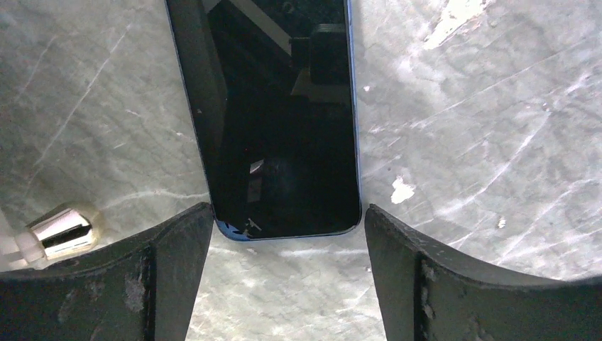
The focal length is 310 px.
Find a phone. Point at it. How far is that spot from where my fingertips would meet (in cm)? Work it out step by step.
Where the fingertips would meet: at (287, 208), depth: about 14.9 cm
Phone: at (264, 49), depth: about 12.6 cm
Ahead = object depth - fingertip depth = 12.6 - 14.9 = -2.3 cm
Right of the fingertips: about -0.9 cm
Down from the fingertips: about -6.8 cm
Total distance = sqrt(ahead^2 + right^2 + down^2) = sqrt((-2.3)^2 + (-0.9)^2 + (-6.8)^2) = 7.2 cm
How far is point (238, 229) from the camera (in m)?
0.152
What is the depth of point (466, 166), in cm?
14.2
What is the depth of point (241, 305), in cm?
17.5
